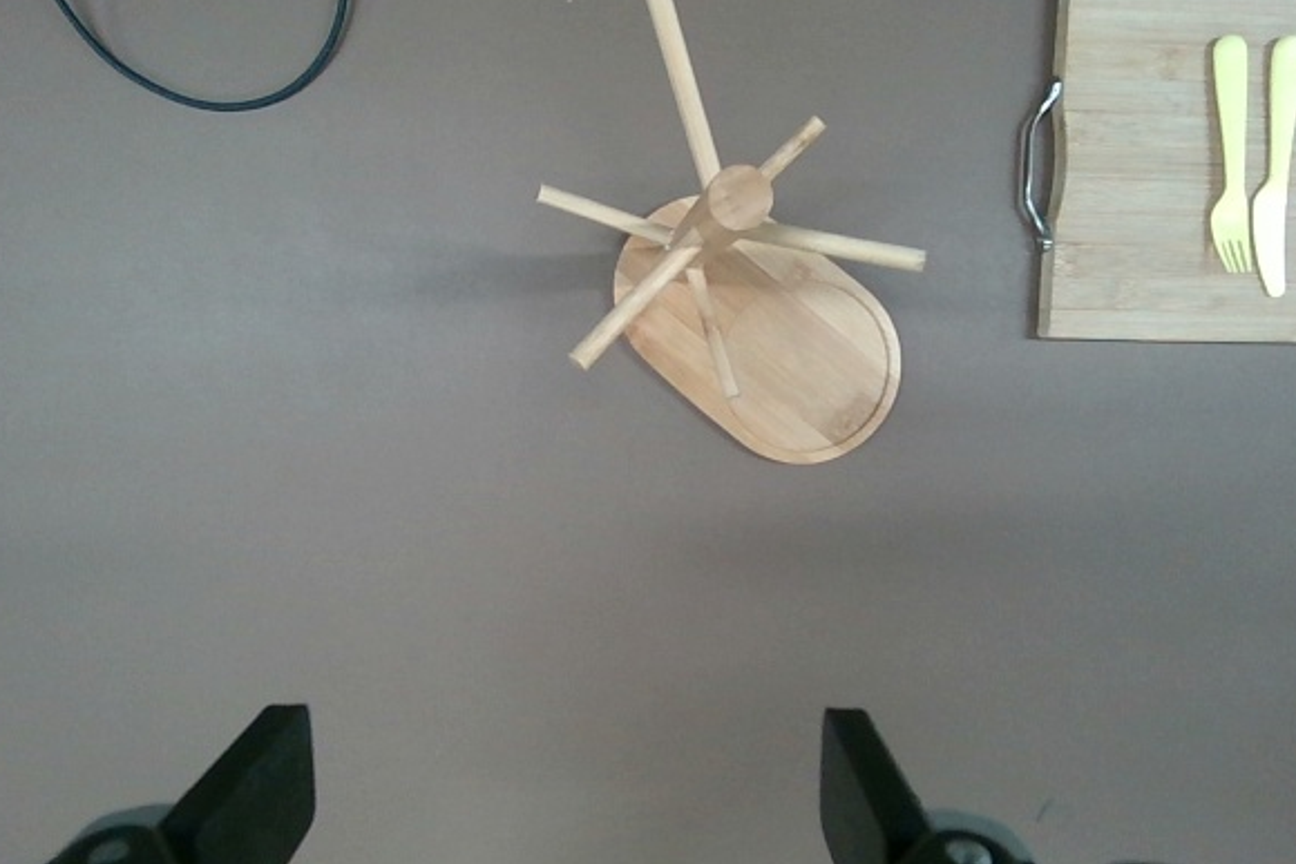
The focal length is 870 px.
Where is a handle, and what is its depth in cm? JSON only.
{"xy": [1288, 59], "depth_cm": 58.1}
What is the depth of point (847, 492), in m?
0.625
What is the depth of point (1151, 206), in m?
0.594
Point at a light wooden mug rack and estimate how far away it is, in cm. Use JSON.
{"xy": [821, 371], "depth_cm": 60.6}
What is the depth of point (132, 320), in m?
0.598
